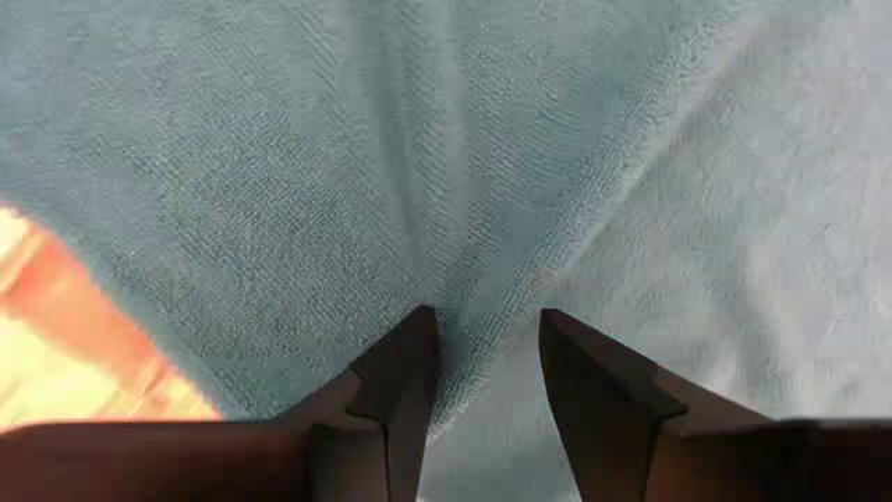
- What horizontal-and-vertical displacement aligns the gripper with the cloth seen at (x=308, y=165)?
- 44 mm left, 39 mm up
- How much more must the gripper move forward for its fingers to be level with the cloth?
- roughly 11 mm
